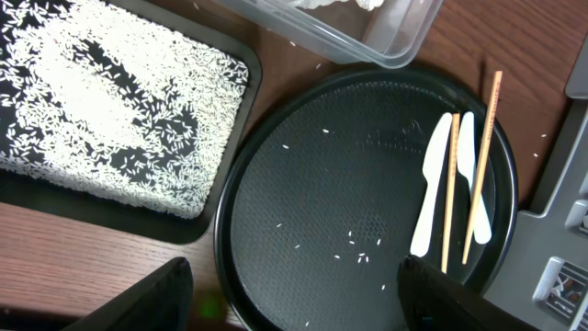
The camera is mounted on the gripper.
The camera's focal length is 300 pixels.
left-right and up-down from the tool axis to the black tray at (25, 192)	left 9.2 in and down 2.4 in
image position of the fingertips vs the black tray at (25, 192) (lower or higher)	lower
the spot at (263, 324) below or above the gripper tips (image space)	below
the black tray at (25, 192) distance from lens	10.0 in
